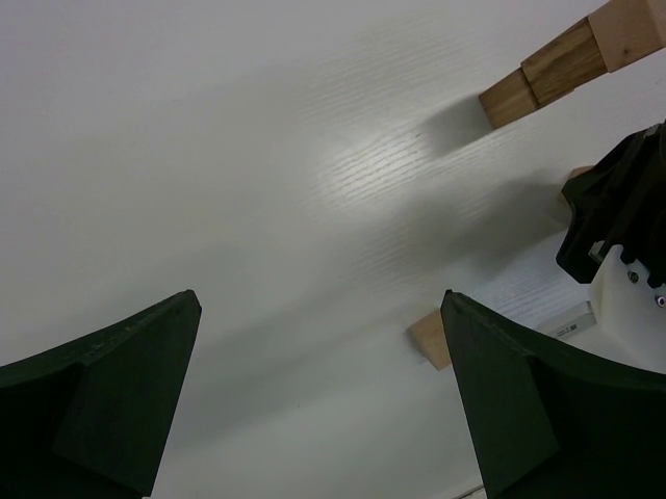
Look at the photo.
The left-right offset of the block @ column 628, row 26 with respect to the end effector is 13.7 centimeters right.
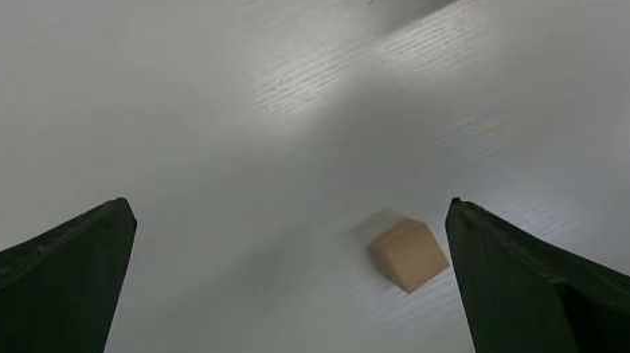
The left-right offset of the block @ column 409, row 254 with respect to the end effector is 6.2 centimeters right.
